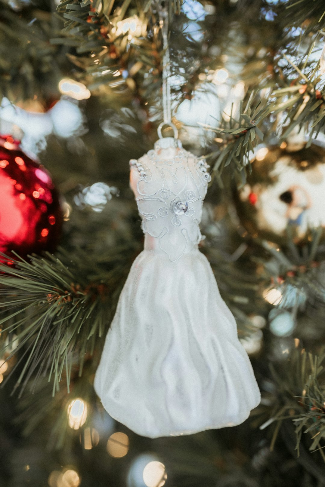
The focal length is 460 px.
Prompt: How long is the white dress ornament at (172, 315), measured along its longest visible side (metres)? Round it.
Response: about 0.12 m

